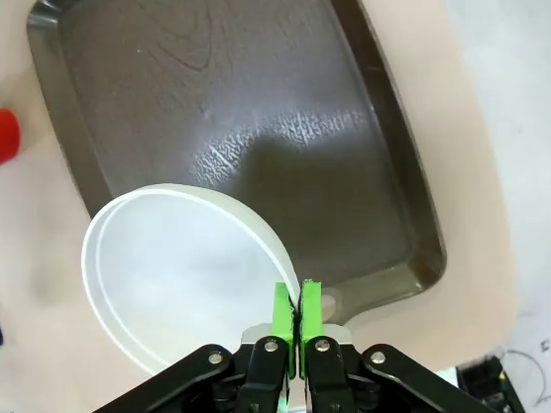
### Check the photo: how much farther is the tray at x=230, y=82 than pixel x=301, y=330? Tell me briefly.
Around 154 millimeters deeper.

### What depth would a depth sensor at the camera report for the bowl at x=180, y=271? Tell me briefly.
Approximately 171 millimeters.

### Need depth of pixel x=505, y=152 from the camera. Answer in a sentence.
That's 1061 millimeters.

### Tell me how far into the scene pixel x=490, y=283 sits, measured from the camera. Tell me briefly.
290 millimeters.

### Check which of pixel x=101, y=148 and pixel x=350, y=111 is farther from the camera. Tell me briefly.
Probably pixel x=101, y=148.

